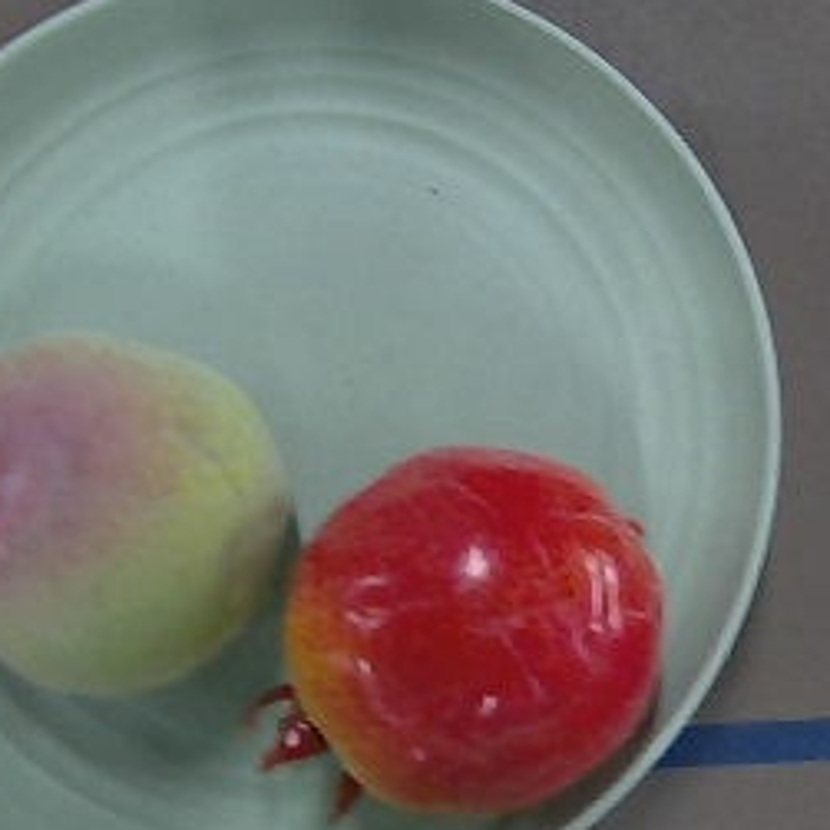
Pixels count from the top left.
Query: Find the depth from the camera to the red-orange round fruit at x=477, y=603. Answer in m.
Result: 0.297 m
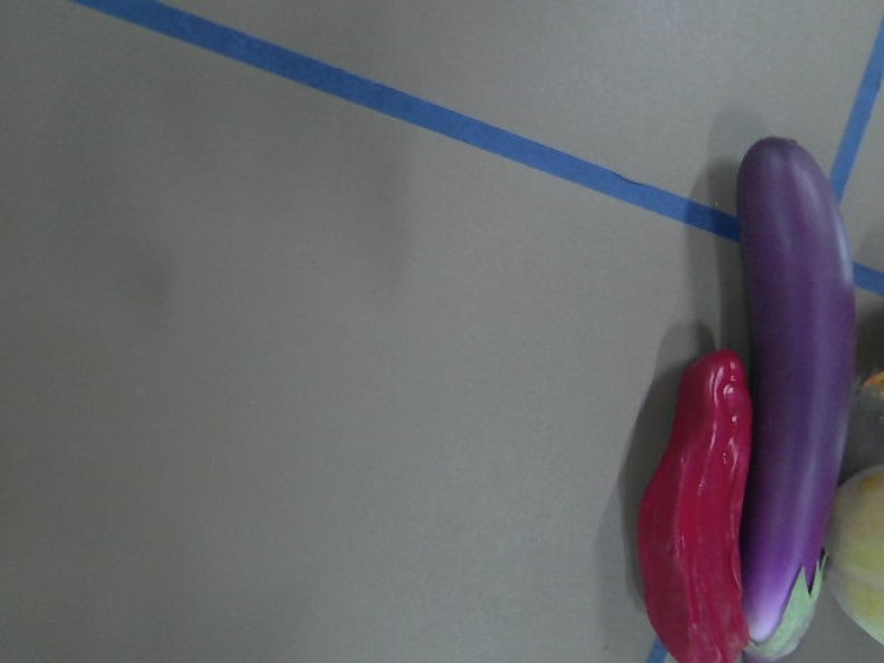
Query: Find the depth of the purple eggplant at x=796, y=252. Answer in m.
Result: 0.253 m
